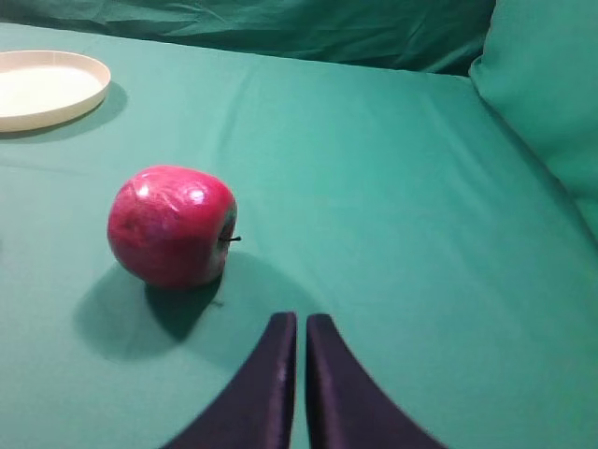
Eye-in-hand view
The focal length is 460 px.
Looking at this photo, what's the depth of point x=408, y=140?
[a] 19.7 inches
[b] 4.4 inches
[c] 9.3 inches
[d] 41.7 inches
a
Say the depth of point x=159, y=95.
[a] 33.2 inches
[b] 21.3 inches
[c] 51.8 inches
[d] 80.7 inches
b
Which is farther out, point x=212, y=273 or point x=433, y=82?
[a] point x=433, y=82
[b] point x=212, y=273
a
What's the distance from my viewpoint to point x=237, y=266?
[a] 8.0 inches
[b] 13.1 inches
b
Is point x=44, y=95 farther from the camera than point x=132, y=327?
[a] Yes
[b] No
a
